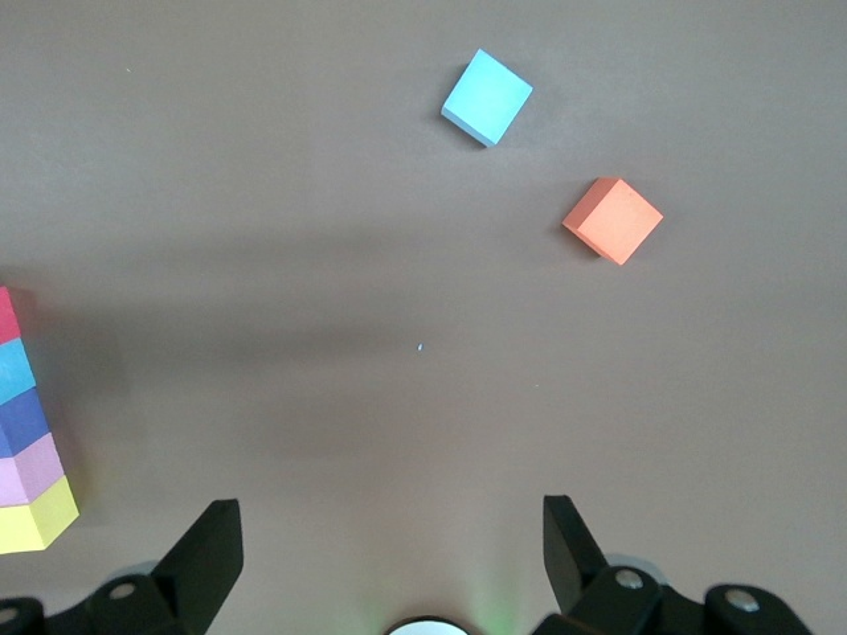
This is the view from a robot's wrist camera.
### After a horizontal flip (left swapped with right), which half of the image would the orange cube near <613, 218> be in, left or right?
left

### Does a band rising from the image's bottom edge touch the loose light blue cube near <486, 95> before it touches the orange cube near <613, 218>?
no

